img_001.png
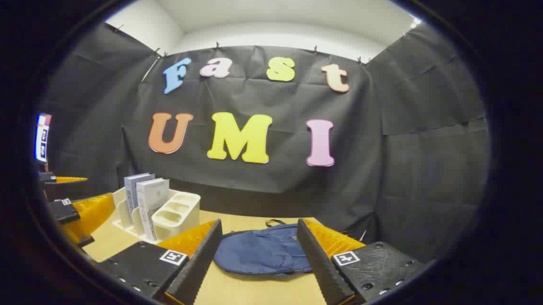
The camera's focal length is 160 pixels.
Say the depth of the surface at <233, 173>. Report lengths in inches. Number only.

31.8

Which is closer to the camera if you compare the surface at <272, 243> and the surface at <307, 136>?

surface at <272, 243>

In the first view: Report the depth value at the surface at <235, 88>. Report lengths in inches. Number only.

34.2

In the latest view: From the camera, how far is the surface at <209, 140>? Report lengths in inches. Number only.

32.4

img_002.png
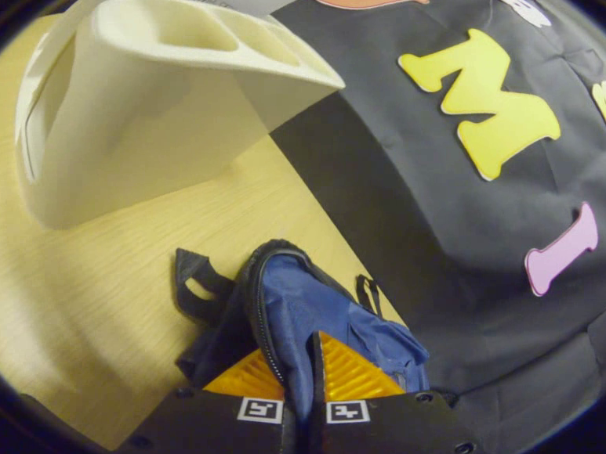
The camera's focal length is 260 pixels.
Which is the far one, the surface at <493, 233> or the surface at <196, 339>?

surface at <493, 233>

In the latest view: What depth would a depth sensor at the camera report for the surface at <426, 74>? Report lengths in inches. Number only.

15.5

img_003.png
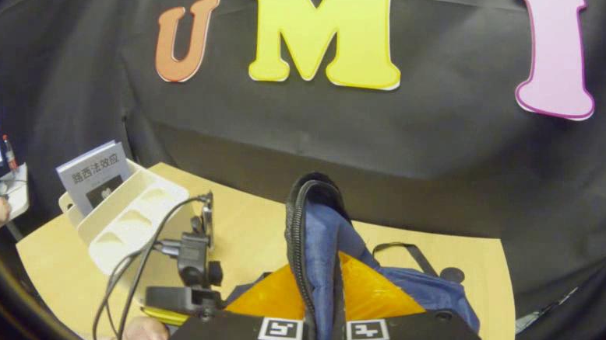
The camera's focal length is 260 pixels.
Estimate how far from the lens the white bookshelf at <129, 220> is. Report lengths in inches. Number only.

13.3

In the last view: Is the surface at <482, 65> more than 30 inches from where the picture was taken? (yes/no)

No

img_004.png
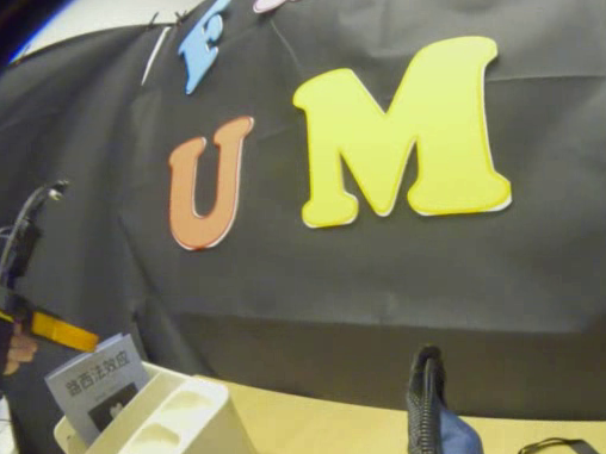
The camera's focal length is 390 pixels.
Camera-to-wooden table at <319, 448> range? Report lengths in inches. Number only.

19.6

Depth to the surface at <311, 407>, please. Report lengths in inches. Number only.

25.3

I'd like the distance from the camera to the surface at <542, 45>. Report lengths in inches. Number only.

15.5

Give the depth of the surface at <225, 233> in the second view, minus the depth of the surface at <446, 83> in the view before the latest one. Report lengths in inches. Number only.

-3.3

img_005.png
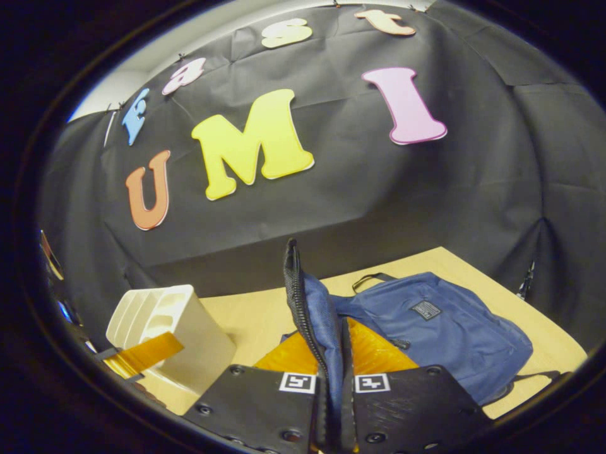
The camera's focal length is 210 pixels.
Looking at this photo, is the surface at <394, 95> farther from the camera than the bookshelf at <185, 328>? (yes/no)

Yes

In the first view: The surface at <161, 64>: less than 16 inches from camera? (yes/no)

No

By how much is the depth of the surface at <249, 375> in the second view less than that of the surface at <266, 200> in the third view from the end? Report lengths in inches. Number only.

23.2

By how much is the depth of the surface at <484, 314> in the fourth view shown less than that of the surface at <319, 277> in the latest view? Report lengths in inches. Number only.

5.8

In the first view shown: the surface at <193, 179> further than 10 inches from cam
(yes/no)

Yes

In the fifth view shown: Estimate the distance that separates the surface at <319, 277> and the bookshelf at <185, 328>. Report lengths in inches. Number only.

16.7

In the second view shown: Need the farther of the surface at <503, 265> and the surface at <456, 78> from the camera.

surface at <503, 265>

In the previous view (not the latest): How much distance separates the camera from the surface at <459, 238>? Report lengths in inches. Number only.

18.7

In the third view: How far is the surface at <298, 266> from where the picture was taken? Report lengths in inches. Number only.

4.4

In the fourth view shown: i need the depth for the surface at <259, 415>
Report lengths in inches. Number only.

25.7

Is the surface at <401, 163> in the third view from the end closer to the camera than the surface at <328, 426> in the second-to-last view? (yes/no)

Yes

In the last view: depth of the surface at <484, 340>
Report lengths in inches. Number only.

5.2

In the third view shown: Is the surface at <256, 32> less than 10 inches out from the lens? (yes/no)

No

